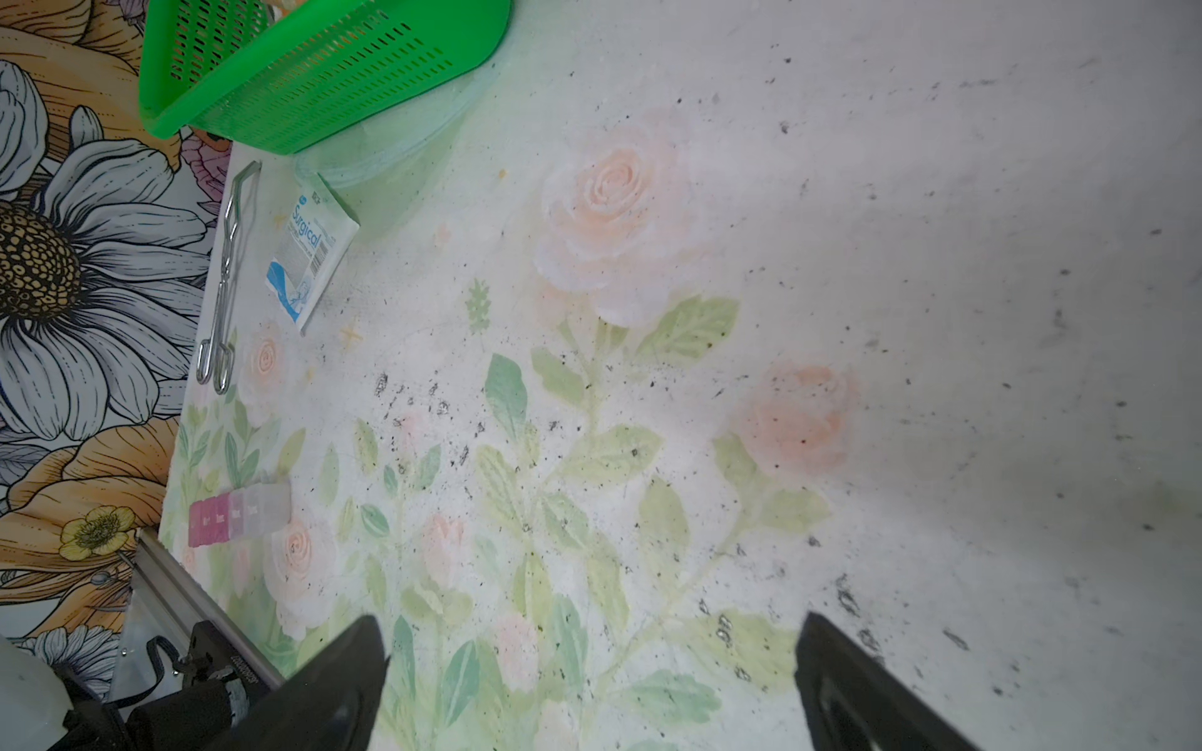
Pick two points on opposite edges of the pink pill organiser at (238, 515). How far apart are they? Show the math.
True size ≈ 4.1 cm
Edges: (235, 490), (243, 538)
Size in the image = √((243 − 235)² + (538 − 490)²) = 49 px
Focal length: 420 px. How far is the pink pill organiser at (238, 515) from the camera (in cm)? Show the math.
Distance from the camera = focal length × true size / size in the image = 420 × 4.1 / 49 = 35.1 cm
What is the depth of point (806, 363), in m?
0.18
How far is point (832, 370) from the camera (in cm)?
17.5
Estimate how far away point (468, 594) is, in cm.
26.0
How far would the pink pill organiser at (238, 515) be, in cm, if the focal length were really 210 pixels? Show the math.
Distance from the camera = focal length × true size / size in the image = 210 × 4.1 / 49 = 17.6 cm
